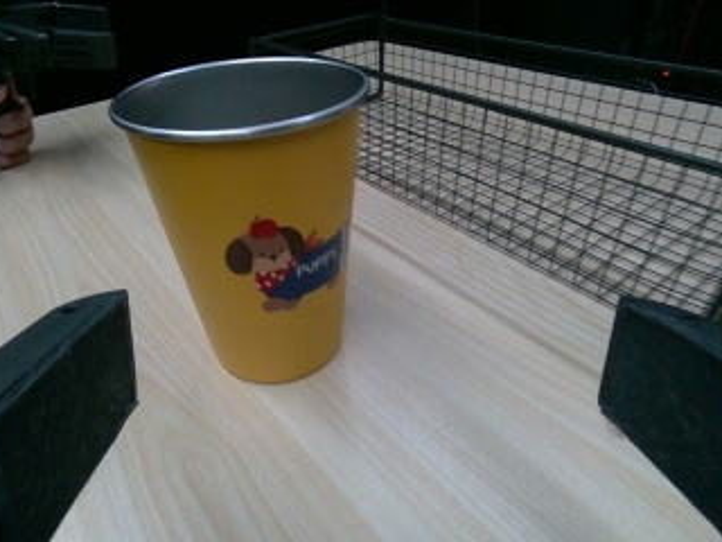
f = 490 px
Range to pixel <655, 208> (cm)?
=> 31.2
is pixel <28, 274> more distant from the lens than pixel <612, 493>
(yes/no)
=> yes
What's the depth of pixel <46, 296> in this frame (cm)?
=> 24.9
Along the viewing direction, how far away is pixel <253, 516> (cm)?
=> 15.7
